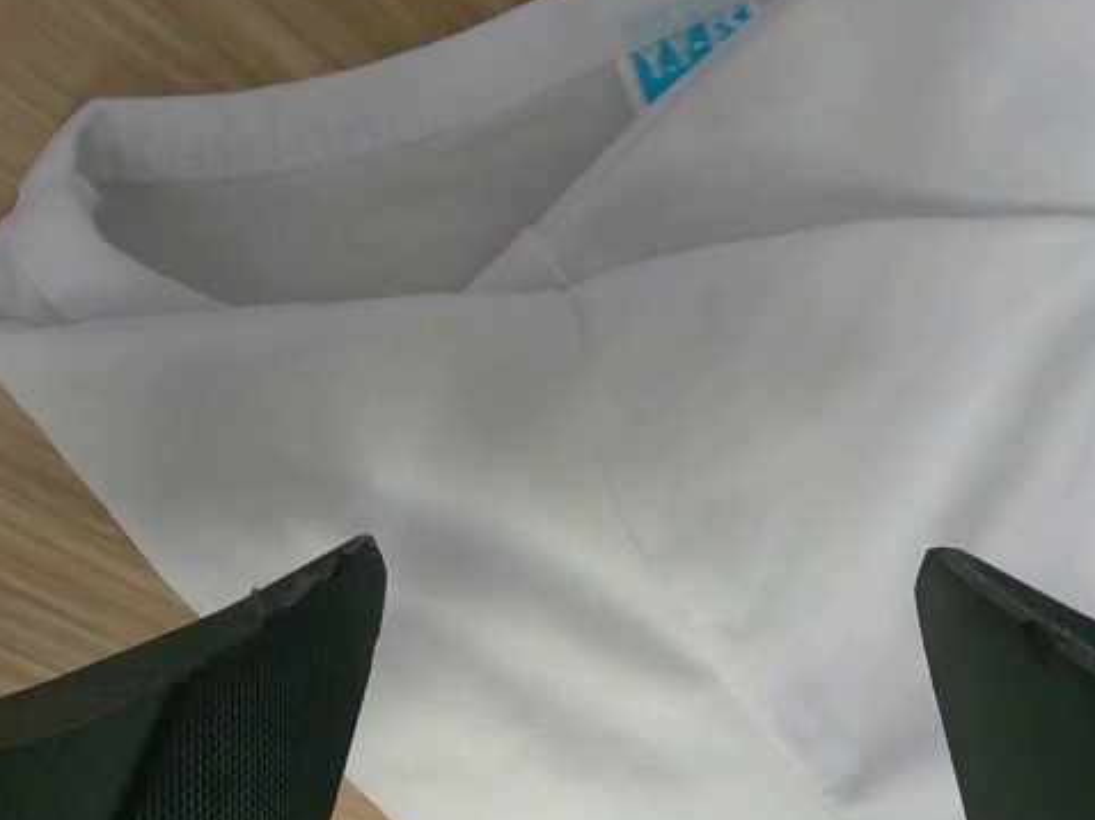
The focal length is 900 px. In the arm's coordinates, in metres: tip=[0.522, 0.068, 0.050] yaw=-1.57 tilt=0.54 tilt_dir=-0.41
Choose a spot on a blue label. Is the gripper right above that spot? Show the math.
Blue label: at (681, 67)
Spot straight below the gripper: (621, 481)
Offset right in the picture ≈ 0.010 m
Offset up in the picture ≈ 0.076 m
Picture right, in the arm's axes = (cos(yaw), sin(yaw)) = (cos(-1.57), sin(-1.57)) = (0.001, -1.000)
Picture up, in the arm's axes = (-sin(yaw), cos(yaw)) = (1.000, 0.001)
Move = offset right × picture right + offset up × picture up = 0.010 × (0.001, -1.000) + 0.076 × (1.000, 0.001) = (0.076, -0.010) m
Goal = tip + move = (0.522, 0.068) + (0.076, -0.010) = (0.598, 0.058) m
Length of the move = √(0.076² + (-0.010)²) = 0.077 m
Lined up (within 0.02 m)? 0.077 ≥ 0.02, so no
